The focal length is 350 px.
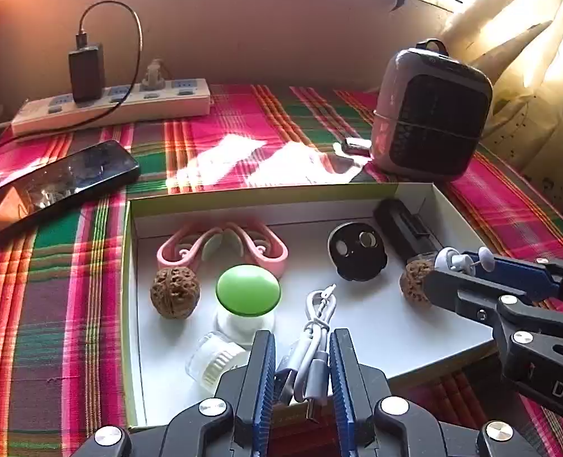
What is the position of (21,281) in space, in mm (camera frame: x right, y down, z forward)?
(-180, 33, 187)

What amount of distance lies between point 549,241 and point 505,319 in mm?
303

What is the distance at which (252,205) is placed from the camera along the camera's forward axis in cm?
23.8

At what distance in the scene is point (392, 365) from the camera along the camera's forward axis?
0.181 metres

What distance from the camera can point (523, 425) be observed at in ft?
0.501

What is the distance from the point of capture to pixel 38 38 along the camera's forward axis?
1.241ft

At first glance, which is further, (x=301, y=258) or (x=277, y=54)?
(x=277, y=54)

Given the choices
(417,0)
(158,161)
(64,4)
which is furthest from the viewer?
(417,0)

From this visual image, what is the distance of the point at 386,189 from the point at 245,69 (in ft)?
1.210

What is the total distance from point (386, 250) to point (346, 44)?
1.393 ft

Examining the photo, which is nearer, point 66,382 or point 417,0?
point 66,382

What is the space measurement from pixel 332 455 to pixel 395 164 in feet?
0.884

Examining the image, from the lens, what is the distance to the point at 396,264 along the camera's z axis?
0.799ft

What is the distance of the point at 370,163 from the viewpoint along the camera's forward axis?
0.354m

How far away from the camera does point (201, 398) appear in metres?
0.154

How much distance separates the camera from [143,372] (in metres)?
0.158

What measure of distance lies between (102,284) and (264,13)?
463 mm

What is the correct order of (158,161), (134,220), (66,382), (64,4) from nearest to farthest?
1. (66,382)
2. (134,220)
3. (158,161)
4. (64,4)

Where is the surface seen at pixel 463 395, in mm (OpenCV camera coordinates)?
(109, 100, 170)

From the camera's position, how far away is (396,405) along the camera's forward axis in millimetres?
73

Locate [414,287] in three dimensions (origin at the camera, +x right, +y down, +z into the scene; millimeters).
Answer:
(85, 37, 208)

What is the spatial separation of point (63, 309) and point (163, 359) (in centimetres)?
7.7

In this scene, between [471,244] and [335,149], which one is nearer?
[471,244]
